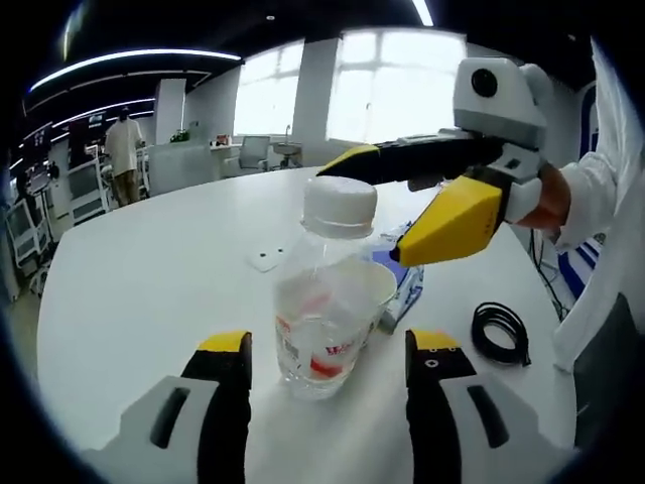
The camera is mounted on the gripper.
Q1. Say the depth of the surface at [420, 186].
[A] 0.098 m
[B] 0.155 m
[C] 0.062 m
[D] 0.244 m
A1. [B] 0.155 m

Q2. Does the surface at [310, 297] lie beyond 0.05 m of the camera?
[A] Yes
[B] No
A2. [A] Yes

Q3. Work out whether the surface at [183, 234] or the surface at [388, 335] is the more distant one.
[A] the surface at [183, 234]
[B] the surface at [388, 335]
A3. [A] the surface at [183, 234]

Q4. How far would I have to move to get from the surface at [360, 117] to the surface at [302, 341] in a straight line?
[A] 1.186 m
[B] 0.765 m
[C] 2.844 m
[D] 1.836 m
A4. [C] 2.844 m

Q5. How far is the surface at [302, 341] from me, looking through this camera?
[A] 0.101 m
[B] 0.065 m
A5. [A] 0.101 m

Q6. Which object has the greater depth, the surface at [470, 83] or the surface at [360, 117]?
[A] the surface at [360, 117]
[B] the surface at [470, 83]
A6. [A] the surface at [360, 117]

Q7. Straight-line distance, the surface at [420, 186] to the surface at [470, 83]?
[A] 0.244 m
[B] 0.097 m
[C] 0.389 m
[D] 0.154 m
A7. [B] 0.097 m

